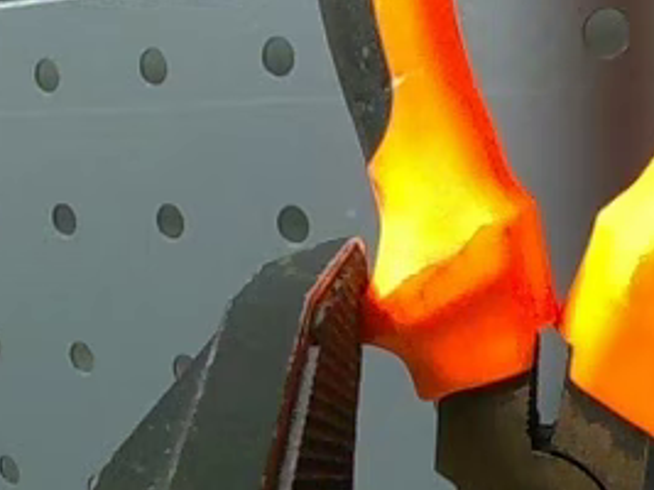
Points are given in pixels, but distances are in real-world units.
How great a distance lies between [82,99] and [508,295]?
102 mm

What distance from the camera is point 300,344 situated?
0.079 metres

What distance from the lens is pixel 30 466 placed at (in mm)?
193

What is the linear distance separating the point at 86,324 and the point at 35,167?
29 mm

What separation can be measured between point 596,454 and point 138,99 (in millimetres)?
99

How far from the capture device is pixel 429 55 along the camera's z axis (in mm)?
87

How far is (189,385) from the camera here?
0.077m

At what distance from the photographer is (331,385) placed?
3.27 inches

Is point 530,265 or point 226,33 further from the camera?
point 226,33

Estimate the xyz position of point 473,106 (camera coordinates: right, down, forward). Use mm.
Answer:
(14, -13, 89)

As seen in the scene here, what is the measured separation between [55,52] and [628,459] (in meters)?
0.121

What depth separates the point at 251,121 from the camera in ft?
0.485

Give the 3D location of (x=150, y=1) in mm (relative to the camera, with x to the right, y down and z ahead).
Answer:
(-27, -38, 155)

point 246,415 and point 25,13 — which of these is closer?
point 246,415

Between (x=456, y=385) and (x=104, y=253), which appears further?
(x=104, y=253)

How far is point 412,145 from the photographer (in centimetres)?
8.9

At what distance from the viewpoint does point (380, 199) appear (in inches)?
3.62

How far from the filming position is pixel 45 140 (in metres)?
0.175

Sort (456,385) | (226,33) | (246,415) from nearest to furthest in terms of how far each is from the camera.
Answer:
(246,415) → (456,385) → (226,33)

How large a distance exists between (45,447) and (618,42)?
0.131 m

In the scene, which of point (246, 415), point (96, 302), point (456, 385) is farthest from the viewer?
point (96, 302)

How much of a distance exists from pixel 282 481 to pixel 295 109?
0.270 feet

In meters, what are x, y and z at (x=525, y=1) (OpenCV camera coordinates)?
(0.026, -0.031, 0.121)
